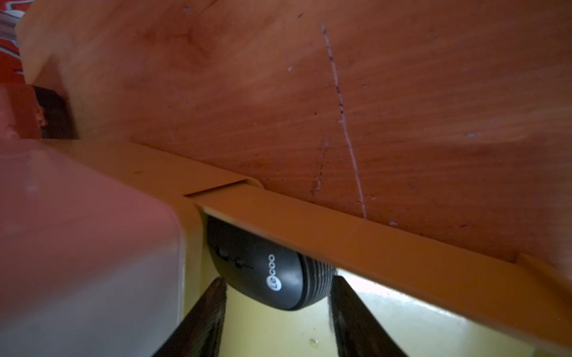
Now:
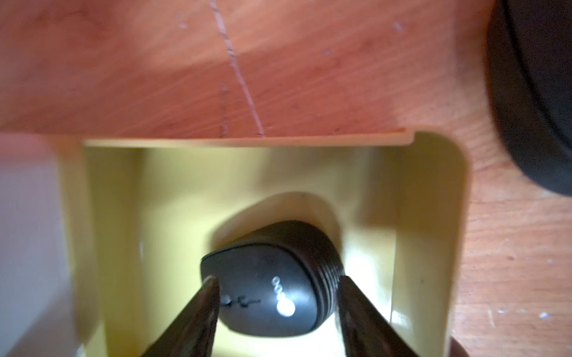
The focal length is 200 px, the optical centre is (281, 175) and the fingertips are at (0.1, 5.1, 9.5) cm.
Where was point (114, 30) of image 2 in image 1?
[216, 60]
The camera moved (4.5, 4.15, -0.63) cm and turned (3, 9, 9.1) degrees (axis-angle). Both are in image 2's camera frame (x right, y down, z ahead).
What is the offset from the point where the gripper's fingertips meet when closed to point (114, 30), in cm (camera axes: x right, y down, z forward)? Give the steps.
Same point in image 1: (216, 60)
Lens distortion: small
Corrected for the turn = (216, 60) rotated by (-3, -9, -9.1) degrees = (164, 80)
Shift in x = 164 − 114 = 50 px
Pixels from centre = 164 − 281 = -117 px
Depth = (focal length × move right − pixels from centre × move ahead) ÷ shift = (200 × 4.5 − (-117) × (-0.63)) ÷ 50 = (900 − 73.71) ÷ 50 = 826.29 ÷ 50 = 16.5 cm
Right of the camera ≈ -13.8 cm
Down from the camera ≈ -11.2 cm
Offset = (right, down, depth) − fingertips = (-13.8, -11.2, 16.5) − (0.1, 5.1, 9.5) = (-13.9, -16.3, 7.0) cm
Would closing now pinch that exact spot? no
